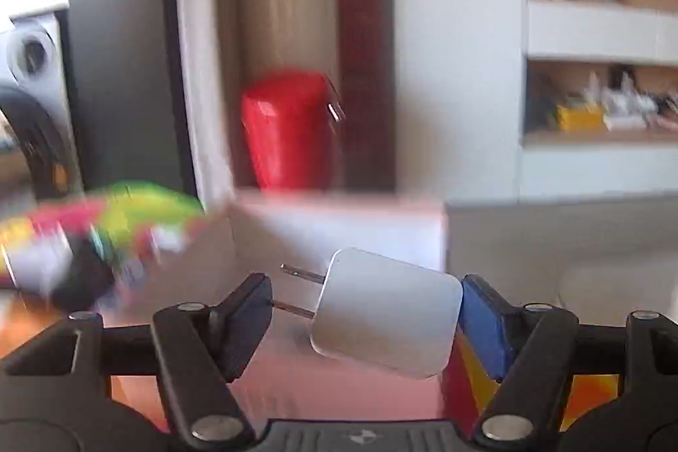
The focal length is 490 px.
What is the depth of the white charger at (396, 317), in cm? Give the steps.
Real size ≈ 3.9 cm
Endpoints: (320, 296), (455, 333)
Size in pixels = √((455 − 320)² + (333 − 296)²) = 140 px
Depth = focal length × real size ÷ size in pixels = 490 × 3.9 ÷ 140 = 13.7 cm
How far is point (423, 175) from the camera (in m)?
1.79
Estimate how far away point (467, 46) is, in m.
1.64
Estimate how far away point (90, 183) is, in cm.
132.8
